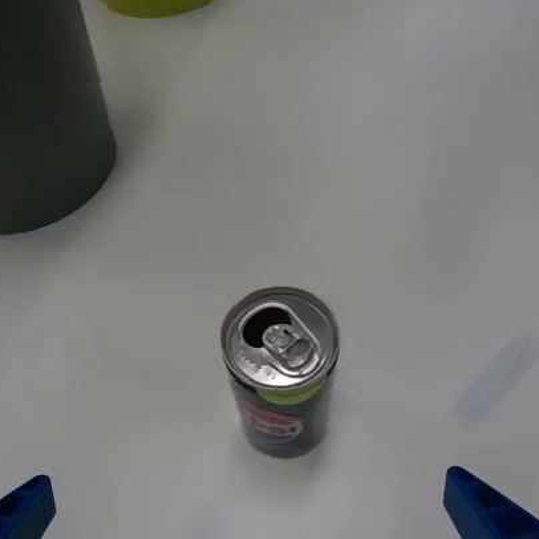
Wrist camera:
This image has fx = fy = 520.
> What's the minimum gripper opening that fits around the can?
1.7 in.
